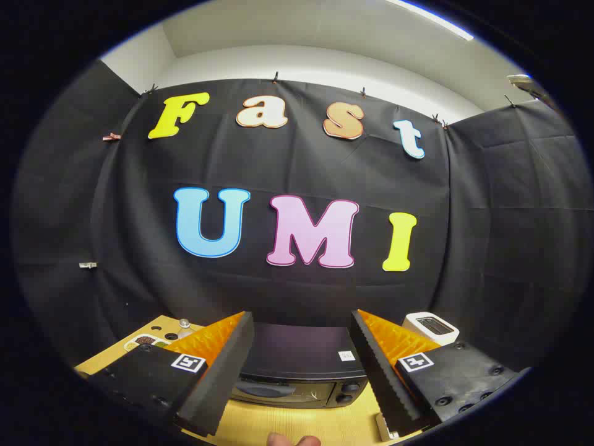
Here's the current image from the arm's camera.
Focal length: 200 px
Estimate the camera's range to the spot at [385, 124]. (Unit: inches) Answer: 34.8 in
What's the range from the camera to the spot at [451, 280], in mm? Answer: 801 mm
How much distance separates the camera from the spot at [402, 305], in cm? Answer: 80.1 cm
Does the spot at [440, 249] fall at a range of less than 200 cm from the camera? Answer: yes
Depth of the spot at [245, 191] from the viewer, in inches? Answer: 29.6 in
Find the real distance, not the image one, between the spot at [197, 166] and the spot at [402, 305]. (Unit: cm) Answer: 116.3 cm
